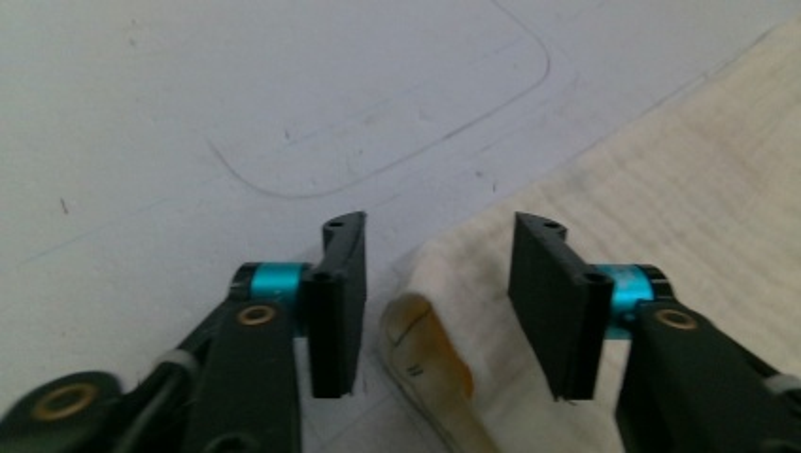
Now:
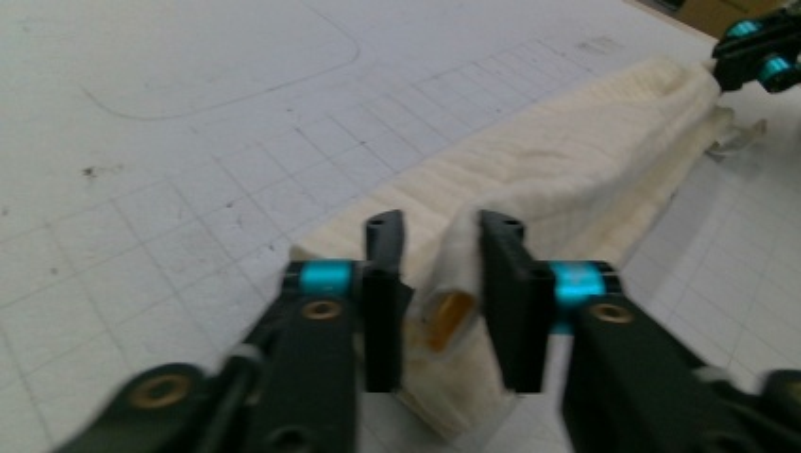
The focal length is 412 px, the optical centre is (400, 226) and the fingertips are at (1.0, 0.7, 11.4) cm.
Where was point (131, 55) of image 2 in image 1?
[261, 81]
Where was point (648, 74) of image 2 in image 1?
out of view
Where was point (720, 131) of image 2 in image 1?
out of view
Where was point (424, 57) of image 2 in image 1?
[637, 68]
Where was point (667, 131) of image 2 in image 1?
out of view
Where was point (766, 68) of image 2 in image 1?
out of view
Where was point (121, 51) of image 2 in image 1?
[249, 75]
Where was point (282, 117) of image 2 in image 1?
[472, 189]
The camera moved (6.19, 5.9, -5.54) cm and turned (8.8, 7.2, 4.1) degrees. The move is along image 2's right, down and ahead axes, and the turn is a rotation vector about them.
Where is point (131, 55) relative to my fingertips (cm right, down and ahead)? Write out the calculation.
Same point in image 1: (261, 81)
Lens distortion: small
With the camera's turn undone = (261, 81) rotated by (-8.8, -7.2, -4.1) degrees = (199, 155)
Parallax in y = 155 − 55 = 100 px
Pixels from centre = 155 − 226 = -71 px
Depth = (focal length × move down − pixels from centre × move ahead) / parallax = (412 × 5.9 − (-71) × (-5.54)) / 100 = (2430.8 − 393.34) / 100 = 2037.46 / 100 = 20.4 cm
Right of the camera ≈ -13.5 cm
Down from the camera ≈ -8.6 cm
From the fingertips = (right, down, depth) − fingertips = (-13.5, -8.6, 20.4) − (1.0, 0.7, 11.4) = (-14.5, -9.3, 9.0) cm
Between the fingers? no
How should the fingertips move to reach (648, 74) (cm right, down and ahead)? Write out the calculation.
Same point in image 1: out of view, so can't triangulate
Estimated depth ≈ 25.3 cm
Right of the camera ≈ 15.4 cm
Down from the camera ≈ -9.5 cm
From the fingertips = (right, down, depth) − fingertips = (15.4, -9.5, 25.3) − (1.0, 0.7, 11.4) = (14.4, -10.2, 13.9) cm
Between the fingers? no
